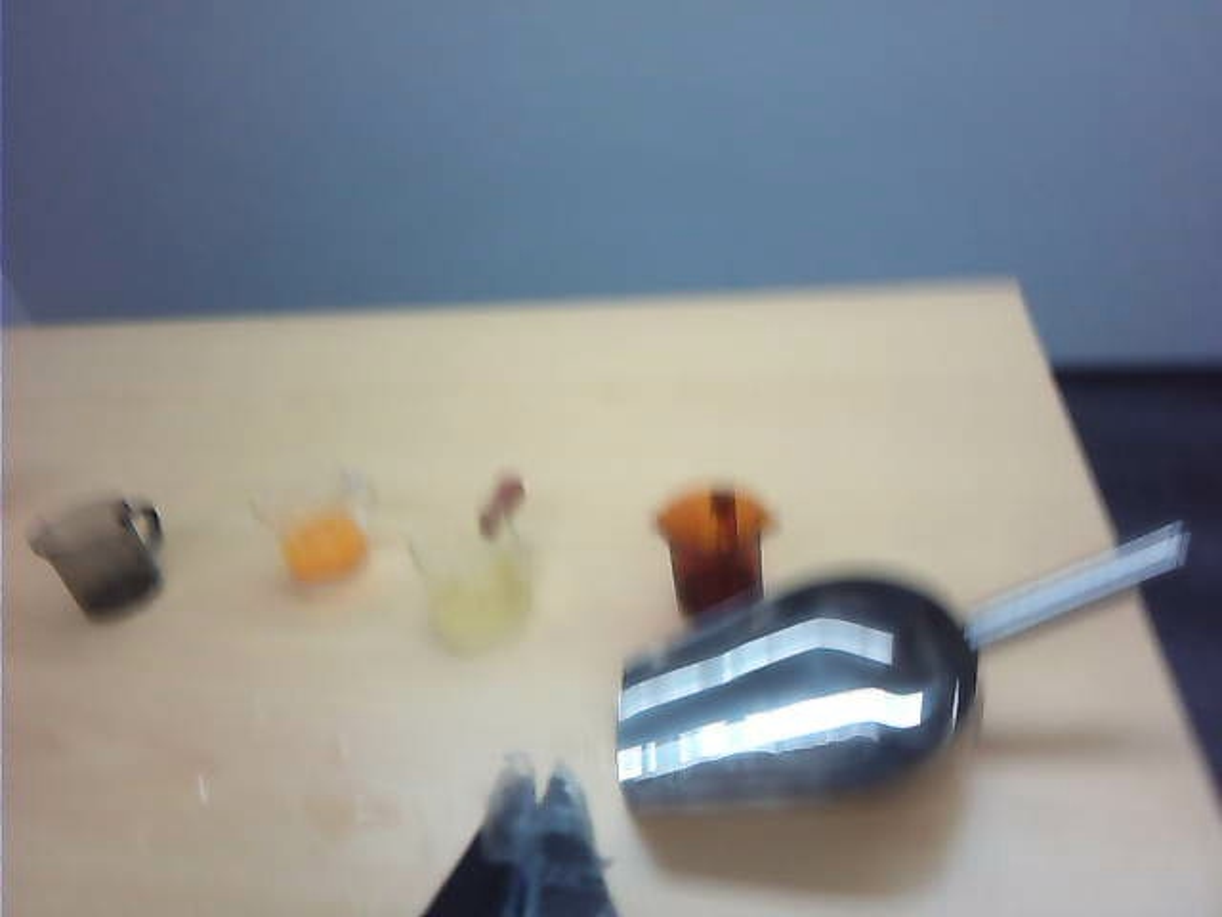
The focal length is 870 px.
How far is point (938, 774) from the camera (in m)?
0.397
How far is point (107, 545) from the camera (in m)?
0.566
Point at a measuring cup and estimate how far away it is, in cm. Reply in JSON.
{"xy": [105, 554], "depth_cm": 56.5}
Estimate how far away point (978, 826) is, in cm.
37.4
